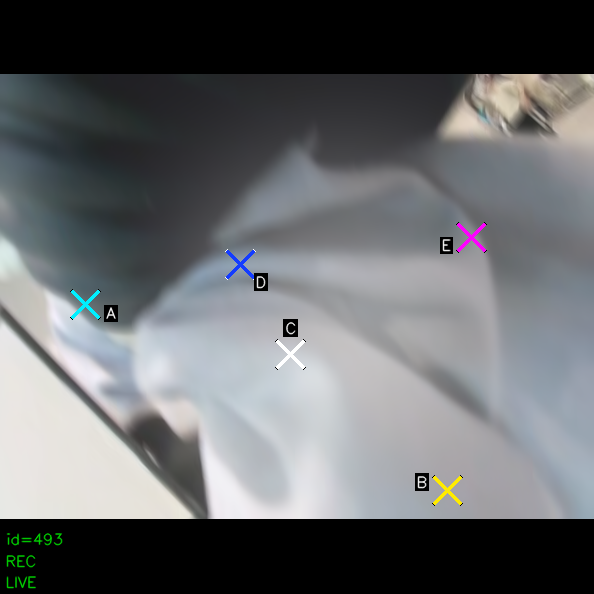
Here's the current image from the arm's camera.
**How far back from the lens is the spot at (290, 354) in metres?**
0.072

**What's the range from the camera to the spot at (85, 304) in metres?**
0.090

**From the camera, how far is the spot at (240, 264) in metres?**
0.080

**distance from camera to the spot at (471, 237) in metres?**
0.086

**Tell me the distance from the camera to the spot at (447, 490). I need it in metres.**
0.063

